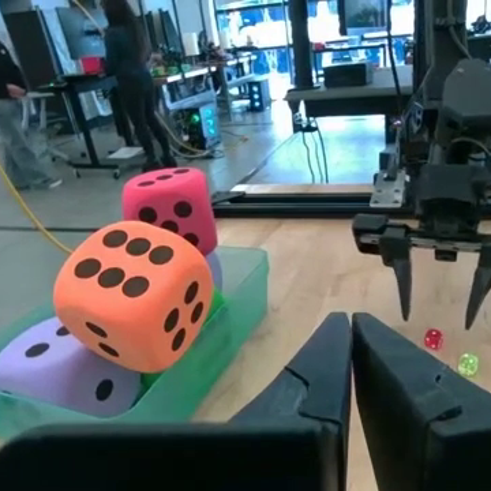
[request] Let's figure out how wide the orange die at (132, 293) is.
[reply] roughly 101 mm
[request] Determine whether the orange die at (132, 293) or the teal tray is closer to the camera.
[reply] the orange die
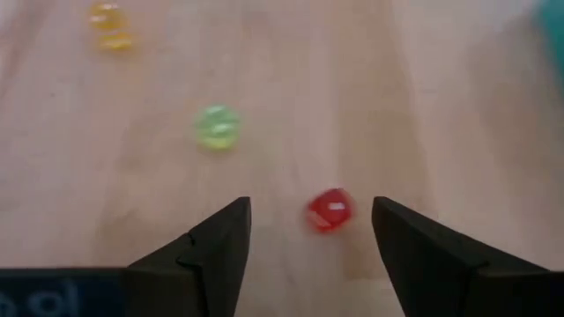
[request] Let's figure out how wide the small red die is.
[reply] roughly 19 mm
